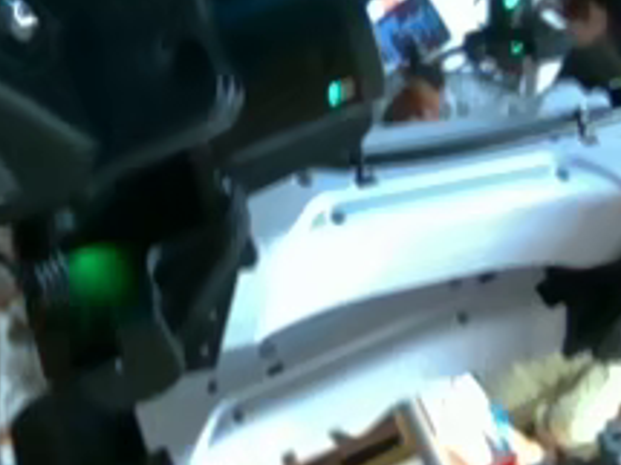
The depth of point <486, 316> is 0.428 m.
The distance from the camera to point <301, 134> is 0.264 m.
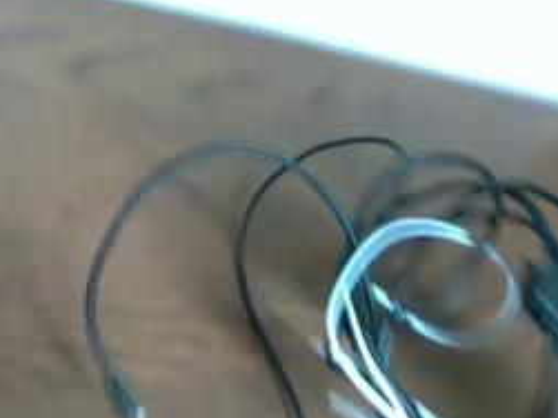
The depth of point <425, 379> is 0.582 m.
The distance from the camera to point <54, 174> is 0.502 m.
